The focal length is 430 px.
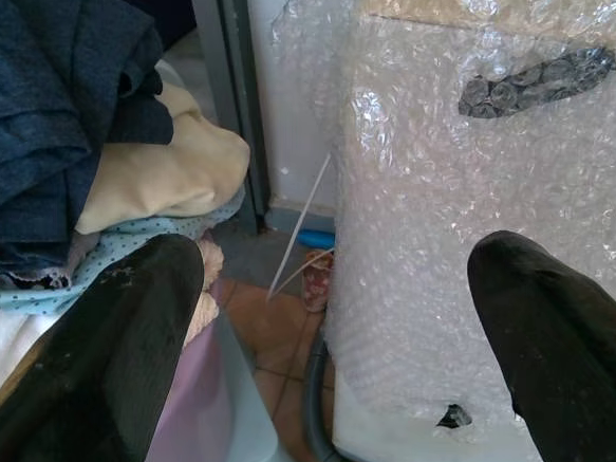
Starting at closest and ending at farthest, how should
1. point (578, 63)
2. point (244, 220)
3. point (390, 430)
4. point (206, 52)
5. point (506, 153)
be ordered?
point (578, 63) → point (506, 153) → point (390, 430) → point (206, 52) → point (244, 220)

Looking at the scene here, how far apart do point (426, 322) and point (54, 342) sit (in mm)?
233

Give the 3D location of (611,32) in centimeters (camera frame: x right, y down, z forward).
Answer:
(10.6, -7.0, 15.1)

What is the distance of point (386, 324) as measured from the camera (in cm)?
27.9

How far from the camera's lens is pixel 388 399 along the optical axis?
1.067ft

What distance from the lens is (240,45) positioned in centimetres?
79.0

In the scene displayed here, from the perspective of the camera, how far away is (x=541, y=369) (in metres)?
0.07

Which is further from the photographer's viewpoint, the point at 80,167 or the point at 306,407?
the point at 306,407

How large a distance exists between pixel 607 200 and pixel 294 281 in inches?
32.40

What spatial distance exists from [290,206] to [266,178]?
0.09m

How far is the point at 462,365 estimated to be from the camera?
277 mm

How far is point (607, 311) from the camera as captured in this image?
0.218ft

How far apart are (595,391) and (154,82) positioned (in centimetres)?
25.9

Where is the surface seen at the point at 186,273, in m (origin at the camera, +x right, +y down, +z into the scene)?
(-0.027, 0.009, 0.095)

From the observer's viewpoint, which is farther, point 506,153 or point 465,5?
point 506,153

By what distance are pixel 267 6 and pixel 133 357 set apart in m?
0.81

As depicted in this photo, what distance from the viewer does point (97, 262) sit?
0.785 ft

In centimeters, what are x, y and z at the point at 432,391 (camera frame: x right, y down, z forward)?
(8.8, 11.4, 30.4)

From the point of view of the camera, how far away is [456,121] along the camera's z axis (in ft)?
0.62

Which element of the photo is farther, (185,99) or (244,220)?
(244,220)

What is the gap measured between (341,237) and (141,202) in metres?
0.13

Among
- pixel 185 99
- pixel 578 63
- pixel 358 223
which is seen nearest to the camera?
pixel 578 63

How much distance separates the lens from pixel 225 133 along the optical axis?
1.125 feet
